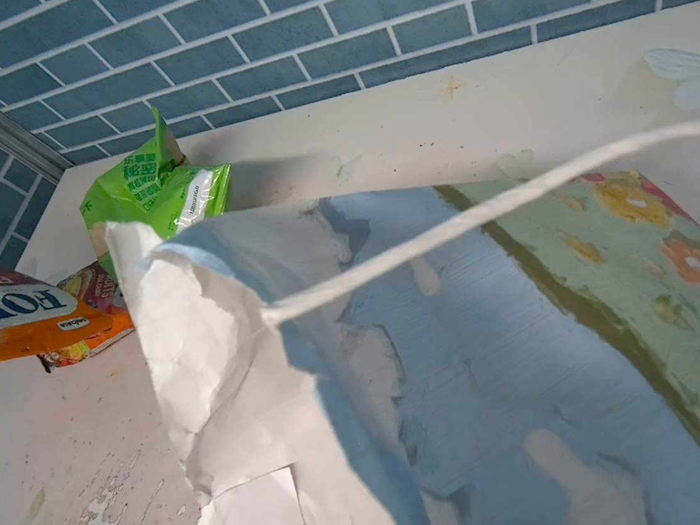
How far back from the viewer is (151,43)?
23.68 inches

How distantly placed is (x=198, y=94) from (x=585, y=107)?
50.4cm

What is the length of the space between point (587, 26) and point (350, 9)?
0.26 metres

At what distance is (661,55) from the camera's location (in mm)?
381

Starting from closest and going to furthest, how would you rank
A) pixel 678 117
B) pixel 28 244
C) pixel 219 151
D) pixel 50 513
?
pixel 678 117 < pixel 50 513 < pixel 219 151 < pixel 28 244

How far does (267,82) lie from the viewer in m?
0.61

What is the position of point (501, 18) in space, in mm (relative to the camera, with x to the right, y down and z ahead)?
(169, -247, 473)

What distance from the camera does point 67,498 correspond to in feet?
1.50

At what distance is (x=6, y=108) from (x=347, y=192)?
0.58 metres

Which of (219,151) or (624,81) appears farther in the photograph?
(219,151)

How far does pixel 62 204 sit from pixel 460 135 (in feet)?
2.08

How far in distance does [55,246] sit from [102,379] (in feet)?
0.89

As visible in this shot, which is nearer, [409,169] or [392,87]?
[409,169]

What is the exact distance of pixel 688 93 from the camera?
34.9 cm

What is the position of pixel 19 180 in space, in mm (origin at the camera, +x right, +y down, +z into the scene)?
(-509, -114, 792)

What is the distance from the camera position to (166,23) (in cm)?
57.5

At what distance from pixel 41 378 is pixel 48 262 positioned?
0.18 meters

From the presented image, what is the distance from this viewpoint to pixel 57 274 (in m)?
0.67

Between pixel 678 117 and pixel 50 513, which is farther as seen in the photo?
pixel 50 513

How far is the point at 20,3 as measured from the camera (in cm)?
59.7

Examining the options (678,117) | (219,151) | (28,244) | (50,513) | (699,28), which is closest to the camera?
(678,117)

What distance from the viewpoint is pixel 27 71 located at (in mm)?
684

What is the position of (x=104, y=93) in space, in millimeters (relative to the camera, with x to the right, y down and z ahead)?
(-330, -213, 688)
